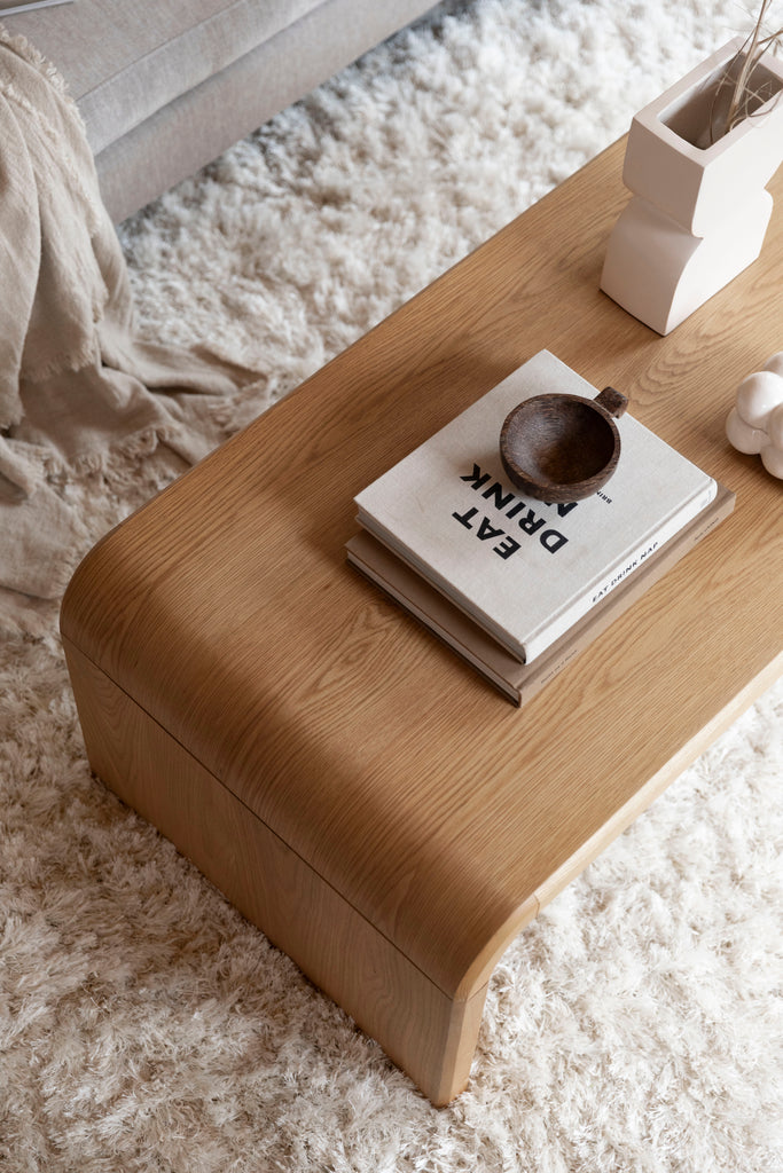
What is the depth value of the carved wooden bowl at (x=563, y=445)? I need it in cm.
Estimated at 185.7cm.
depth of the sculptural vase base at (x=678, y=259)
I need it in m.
1.964m from the camera.
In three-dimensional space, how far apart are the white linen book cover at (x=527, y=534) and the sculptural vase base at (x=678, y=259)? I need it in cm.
Just about 35.5cm.
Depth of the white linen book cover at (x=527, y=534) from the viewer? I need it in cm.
Close to 182.2cm.
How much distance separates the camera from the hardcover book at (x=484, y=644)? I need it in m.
1.803m or so.
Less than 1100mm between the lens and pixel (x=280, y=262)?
No.
